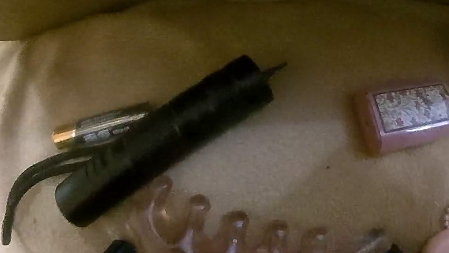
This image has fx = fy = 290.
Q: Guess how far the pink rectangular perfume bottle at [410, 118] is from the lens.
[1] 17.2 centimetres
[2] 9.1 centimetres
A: 2
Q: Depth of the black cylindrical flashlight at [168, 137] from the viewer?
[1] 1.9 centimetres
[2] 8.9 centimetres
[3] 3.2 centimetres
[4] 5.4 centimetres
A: 2
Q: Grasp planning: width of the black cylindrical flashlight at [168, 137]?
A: 1.9 centimetres
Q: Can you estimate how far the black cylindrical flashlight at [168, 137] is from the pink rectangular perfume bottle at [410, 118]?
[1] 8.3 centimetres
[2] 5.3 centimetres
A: 1
